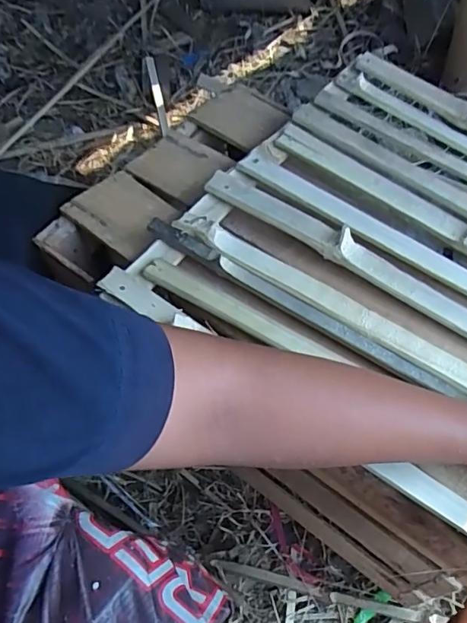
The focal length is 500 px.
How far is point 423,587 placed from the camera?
1.737 feet

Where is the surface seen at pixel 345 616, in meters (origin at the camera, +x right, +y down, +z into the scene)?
(0.162, 0.443, 0.643)

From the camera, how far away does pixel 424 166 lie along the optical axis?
60.7 cm

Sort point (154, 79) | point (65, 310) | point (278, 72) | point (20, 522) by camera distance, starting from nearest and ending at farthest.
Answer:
point (65, 310) → point (20, 522) → point (154, 79) → point (278, 72)

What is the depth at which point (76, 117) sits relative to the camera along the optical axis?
1.138 metres

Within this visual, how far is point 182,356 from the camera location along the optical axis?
0.953 feet

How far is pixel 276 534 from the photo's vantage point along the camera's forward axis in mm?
697

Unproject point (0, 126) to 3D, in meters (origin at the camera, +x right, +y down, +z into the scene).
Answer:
(-0.415, -0.319, 1.056)

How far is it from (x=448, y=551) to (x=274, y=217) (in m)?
0.380

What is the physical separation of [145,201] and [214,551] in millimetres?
493

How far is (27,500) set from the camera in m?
0.521

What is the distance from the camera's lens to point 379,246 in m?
0.530

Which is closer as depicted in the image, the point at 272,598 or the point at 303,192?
the point at 303,192

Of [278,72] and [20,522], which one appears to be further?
[278,72]

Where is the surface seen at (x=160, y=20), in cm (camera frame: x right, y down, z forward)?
(-14.6, -62.8, 128.6)

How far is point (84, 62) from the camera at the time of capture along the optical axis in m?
1.205

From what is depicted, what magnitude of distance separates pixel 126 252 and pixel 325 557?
50.2cm

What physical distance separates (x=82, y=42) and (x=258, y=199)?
0.897 m

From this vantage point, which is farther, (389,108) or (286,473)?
(389,108)

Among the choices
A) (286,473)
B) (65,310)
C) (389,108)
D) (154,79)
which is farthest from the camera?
(154,79)

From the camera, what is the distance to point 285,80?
1.175m

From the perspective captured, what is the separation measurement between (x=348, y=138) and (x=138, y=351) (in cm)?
45.8

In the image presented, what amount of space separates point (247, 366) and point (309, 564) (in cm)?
51.2
